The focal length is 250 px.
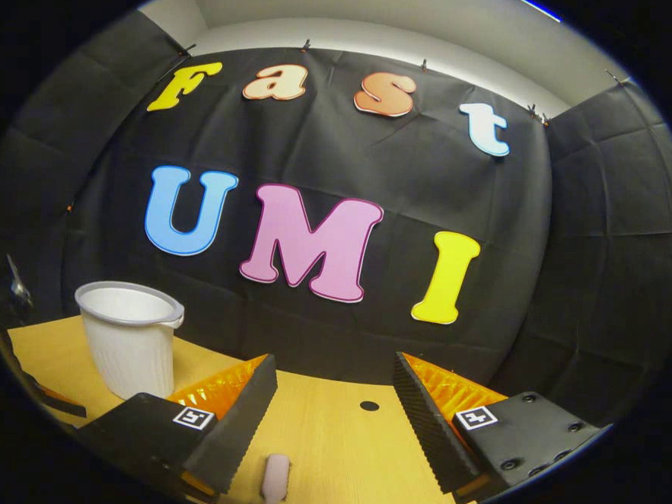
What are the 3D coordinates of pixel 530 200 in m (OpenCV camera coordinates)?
(0.721, -0.216, 0.673)

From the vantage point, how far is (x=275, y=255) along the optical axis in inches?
23.80

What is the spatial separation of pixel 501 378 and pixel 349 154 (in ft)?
3.328

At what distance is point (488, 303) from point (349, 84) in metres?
0.960

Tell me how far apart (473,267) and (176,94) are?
129.9 centimetres

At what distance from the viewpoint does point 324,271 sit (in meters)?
0.607

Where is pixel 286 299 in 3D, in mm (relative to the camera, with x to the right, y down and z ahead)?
(-128, 140, 609)

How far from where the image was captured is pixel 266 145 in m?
0.623

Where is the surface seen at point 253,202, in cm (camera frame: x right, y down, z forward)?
(-22.2, -14.9, 61.3)

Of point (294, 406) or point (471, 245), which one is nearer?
point (294, 406)

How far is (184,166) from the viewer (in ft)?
1.944

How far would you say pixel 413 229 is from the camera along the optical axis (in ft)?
2.081

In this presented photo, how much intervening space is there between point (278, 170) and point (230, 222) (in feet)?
0.684

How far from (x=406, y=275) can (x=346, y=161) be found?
38.9 cm

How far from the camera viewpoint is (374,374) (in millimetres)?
626

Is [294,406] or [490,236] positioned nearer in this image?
[294,406]

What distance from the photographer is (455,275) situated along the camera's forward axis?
25.09 inches

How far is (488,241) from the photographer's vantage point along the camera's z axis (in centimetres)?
65.1

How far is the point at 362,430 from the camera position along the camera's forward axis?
1.297 ft

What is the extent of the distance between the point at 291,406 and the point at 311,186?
24.72 inches
